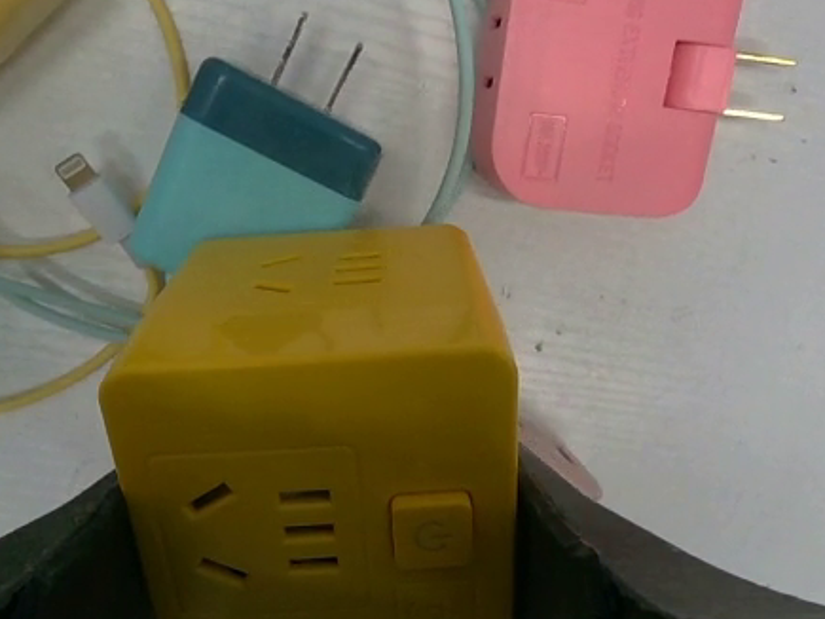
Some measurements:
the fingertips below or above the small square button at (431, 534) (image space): above
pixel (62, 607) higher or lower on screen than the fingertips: lower
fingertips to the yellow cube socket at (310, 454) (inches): 1.9
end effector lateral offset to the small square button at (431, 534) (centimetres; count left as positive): -1.5
